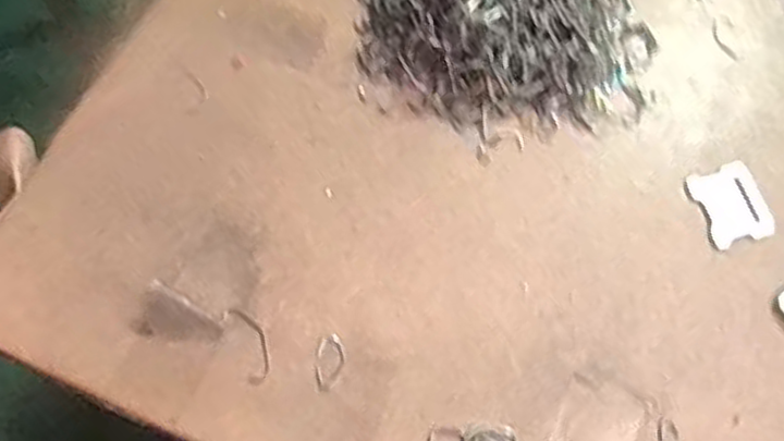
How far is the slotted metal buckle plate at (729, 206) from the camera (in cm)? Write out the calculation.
Edges: (724, 164), (762, 240)
True size ≈ 5.5 cm
Size in the image = √((762 − 724)² + (240 − 164)²) = 85 px
Focal length ≈ 770 px
Depth = focal length × true size / size in the image = 770 × 5.5 / 85 = 49.8 cm
